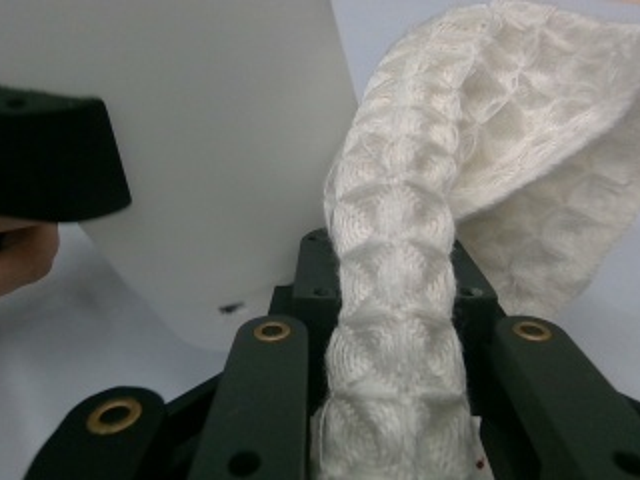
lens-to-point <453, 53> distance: 94 mm
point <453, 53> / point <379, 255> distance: 51 mm
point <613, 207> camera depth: 120 mm
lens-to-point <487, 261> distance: 133 mm
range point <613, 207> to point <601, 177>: 11 mm
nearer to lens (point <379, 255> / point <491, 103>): Point <379, 255>
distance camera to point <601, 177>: 116 mm
